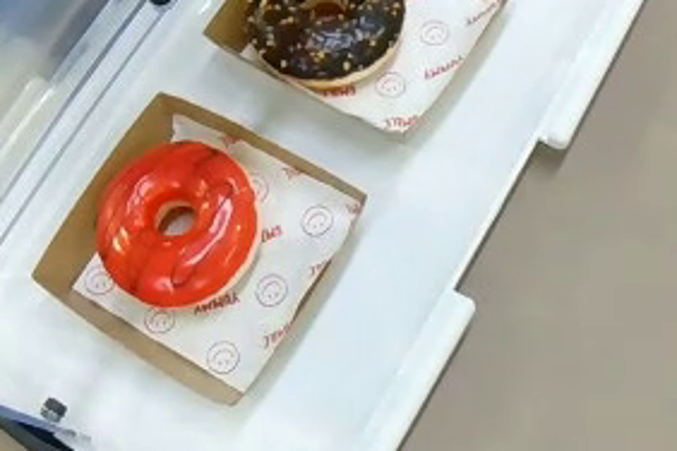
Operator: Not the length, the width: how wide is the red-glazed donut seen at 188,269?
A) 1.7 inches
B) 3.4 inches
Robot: B) 3.4 inches
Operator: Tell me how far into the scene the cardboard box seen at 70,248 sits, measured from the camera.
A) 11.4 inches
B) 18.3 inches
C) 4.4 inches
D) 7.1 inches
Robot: B) 18.3 inches
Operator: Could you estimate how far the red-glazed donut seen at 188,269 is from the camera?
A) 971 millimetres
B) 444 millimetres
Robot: B) 444 millimetres
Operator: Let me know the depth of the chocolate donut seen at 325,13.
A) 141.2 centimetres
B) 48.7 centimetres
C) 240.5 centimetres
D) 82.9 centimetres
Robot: B) 48.7 centimetres
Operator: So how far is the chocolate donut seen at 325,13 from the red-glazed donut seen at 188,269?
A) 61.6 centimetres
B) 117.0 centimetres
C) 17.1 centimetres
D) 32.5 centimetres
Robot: C) 17.1 centimetres
